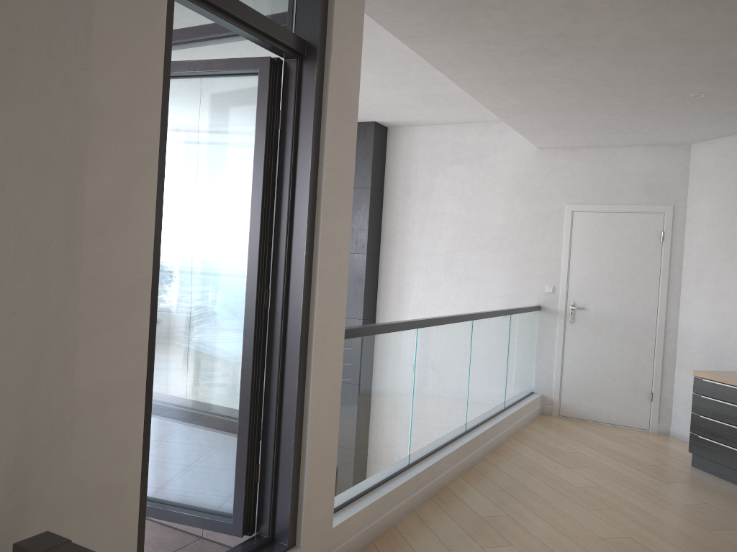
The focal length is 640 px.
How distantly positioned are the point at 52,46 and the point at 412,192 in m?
6.14

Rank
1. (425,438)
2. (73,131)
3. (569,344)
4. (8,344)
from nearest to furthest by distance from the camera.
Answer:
(8,344)
(73,131)
(425,438)
(569,344)

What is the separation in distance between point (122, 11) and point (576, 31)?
2443 mm

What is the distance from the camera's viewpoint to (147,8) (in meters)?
1.81

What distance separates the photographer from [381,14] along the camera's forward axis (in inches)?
129

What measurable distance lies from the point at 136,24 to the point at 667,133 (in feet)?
16.2

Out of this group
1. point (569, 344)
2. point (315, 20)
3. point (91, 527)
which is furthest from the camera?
point (569, 344)

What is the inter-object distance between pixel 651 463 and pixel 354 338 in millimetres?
3104

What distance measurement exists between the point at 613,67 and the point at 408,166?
3512 millimetres

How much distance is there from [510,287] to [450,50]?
3384 millimetres

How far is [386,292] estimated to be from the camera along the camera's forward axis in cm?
733

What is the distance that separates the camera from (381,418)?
11.5ft

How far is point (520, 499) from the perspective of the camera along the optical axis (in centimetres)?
399

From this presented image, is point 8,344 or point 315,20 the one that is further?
point 315,20

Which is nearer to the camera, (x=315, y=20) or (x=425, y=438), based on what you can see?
(x=315, y=20)

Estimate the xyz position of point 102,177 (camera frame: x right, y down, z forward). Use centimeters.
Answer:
(-71, -27, 171)

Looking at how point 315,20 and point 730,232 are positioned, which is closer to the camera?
point 315,20

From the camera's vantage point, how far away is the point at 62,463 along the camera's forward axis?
1552 millimetres

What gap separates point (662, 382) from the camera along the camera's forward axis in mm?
5952

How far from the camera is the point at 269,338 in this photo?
8.89 feet

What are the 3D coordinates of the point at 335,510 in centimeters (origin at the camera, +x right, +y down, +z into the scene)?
(-16, 114, 310)

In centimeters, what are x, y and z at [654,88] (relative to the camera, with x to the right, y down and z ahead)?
(190, -125, 425)

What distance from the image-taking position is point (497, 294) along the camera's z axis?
6713mm
